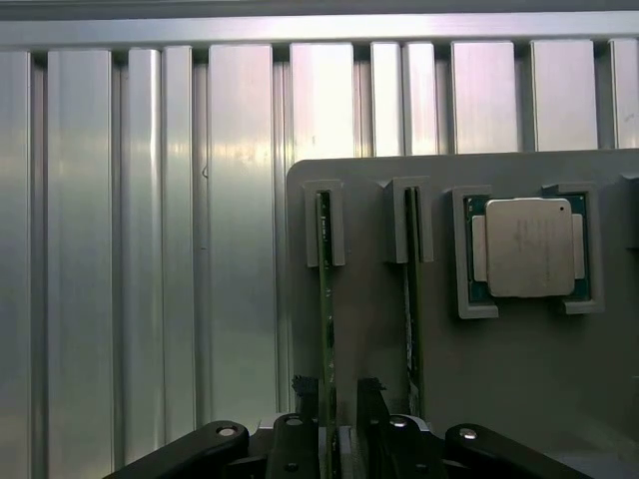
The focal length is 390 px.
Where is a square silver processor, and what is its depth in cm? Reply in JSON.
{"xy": [529, 230], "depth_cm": 16.9}
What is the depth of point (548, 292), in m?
0.169
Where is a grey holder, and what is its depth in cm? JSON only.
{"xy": [395, 189], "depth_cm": 16.5}
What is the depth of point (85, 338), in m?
0.189
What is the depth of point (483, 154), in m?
0.185
